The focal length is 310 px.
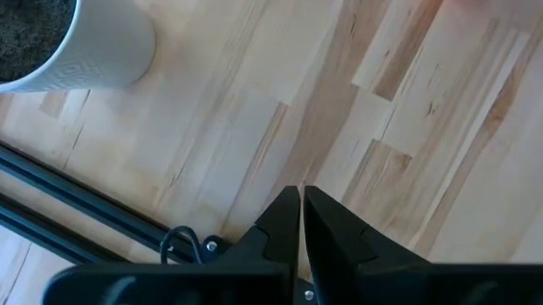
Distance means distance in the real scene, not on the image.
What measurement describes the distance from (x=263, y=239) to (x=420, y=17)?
313 millimetres

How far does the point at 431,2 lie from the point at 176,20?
0.256 m

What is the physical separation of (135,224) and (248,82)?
0.191 metres

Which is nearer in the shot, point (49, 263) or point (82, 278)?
point (82, 278)

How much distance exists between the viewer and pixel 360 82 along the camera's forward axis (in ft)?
1.014

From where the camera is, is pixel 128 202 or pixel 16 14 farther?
pixel 128 202

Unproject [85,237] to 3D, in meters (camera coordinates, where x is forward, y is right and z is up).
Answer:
(0.346, -0.206, -0.094)

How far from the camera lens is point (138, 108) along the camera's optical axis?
0.333m

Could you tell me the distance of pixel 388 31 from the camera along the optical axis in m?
0.303

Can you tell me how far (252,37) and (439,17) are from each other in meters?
0.184

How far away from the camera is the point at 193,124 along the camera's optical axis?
328mm

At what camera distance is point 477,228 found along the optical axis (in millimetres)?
309

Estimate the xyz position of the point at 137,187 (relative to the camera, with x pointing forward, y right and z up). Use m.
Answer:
(0.340, -0.146, -0.037)

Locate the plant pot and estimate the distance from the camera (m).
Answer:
(50, 29), 0.213 m

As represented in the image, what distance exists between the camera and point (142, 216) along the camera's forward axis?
34.0cm

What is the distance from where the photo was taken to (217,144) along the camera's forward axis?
32.8 centimetres

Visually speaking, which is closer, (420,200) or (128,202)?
(420,200)

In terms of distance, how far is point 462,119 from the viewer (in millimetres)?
302
